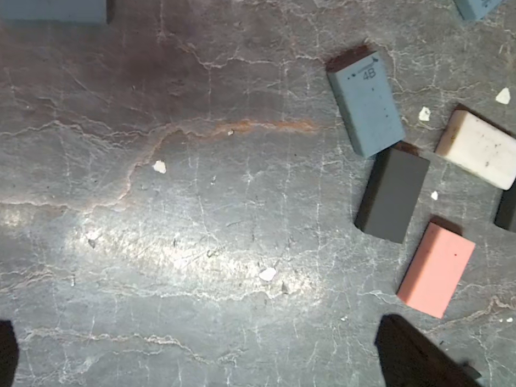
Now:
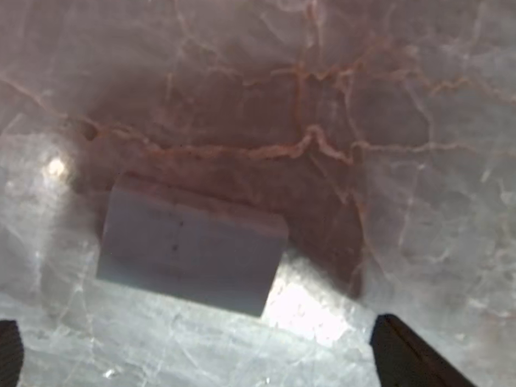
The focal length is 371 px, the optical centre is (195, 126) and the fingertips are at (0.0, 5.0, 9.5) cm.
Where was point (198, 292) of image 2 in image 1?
[70, 30]
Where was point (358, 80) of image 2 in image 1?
out of view
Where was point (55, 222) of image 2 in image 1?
out of view
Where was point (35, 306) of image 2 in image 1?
out of view
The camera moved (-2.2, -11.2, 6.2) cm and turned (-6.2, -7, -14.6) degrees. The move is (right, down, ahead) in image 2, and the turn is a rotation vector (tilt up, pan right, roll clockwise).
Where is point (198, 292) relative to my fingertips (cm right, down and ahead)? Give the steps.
Match in image 1: (70, 30)
Lens distortion: small
Corrected for the turn = (70, 30) rotated by (6.2, 7, 14.6) degrees = (148, -34)
Disparity in y = -34 − 292 = -326 px
Pixels from centre = -34 − 126 = -160 px
Depth = (focal length × move down − pixels from centre × move ahead) ÷ disparity = (371 × (-11.2) − (-160) × 6.2) ÷ (-326) = (-4155.2 − (-992)) ÷ (-326) = -3163.2 ÷ (-326) = 9.7 cm
Right of the camera ≈ 0.1 cm
Down from the camera ≈ 4.1 cm
Offset = (right, down, depth) − fingertips = (0.1, 4.1, 9.7) − (0.0, 5.0, 9.5) = (0.1, -0.9, 0.2) cm
Between the fingers? maybe
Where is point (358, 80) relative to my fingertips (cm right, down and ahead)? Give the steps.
Match in image 1: out of view, so can't triangulate
Estimated depth ≈ 9.0 cm
Right of the camera = (x − centre x) × depth ÷ focal length = (358 − 195) × 9.0 ÷ 371 = 4.0 cm
Down from the camera = (y − centre y) × depth ÷ focal length = (80 − 126) × 9.0 ÷ 371 = -1.1 cm
Offset = (right, down, depth) − fingertips = (4.0, -1.1, 9.0) − (0.0, 5.0, 9.5) = (4.0, -6.1, -0.5) cm
Between the fingers? no
